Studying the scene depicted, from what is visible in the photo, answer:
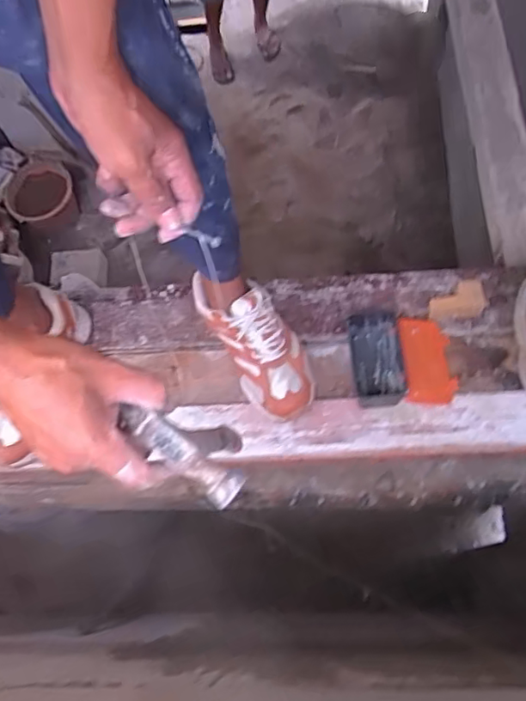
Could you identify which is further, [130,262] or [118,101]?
[130,262]

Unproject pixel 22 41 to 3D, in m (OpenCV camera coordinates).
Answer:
(-0.176, -0.226, 0.444)

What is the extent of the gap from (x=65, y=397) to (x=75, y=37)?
0.830 ft

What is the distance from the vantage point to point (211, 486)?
0.395 m

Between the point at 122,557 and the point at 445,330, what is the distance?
5.203 feet

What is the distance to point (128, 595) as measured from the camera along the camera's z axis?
1949 millimetres

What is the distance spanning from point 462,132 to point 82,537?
2260 millimetres

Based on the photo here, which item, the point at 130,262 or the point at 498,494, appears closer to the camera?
the point at 498,494

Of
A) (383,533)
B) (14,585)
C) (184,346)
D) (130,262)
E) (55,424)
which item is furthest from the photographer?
(130,262)

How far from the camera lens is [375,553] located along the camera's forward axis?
2010 mm

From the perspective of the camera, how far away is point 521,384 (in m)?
0.840

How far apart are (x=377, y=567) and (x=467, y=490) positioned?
1.227 metres

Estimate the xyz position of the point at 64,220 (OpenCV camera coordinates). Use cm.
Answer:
(-85.8, -55.5, 254.7)

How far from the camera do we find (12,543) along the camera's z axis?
1871mm

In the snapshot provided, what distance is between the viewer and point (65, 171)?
100.27 inches

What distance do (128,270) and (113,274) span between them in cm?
7.1

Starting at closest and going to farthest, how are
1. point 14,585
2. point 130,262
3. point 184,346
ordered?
point 184,346 < point 14,585 < point 130,262

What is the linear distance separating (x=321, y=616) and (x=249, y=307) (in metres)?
1.509

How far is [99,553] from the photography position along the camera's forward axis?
6.584 ft

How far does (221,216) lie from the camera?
695 mm

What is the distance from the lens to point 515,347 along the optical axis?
0.858 m

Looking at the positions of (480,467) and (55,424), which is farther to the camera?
(480,467)

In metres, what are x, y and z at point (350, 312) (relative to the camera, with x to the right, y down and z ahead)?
(0.153, -0.063, 0.960)
